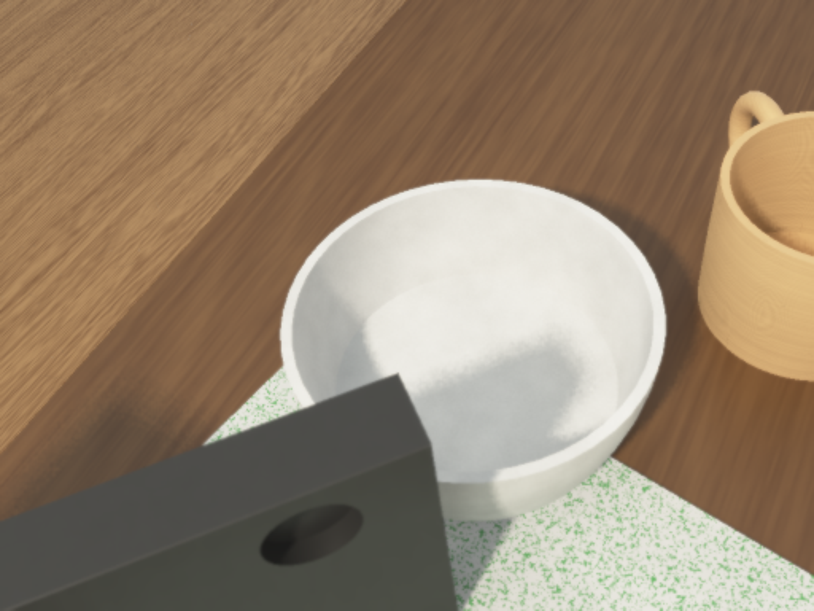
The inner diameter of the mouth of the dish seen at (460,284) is 138 mm.
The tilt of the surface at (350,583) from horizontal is 90 deg.
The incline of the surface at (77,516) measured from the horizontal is 0 deg.
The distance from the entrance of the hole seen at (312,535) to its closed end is 7 mm.
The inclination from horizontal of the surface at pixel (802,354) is 88 deg.
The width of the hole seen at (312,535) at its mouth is 29 mm.
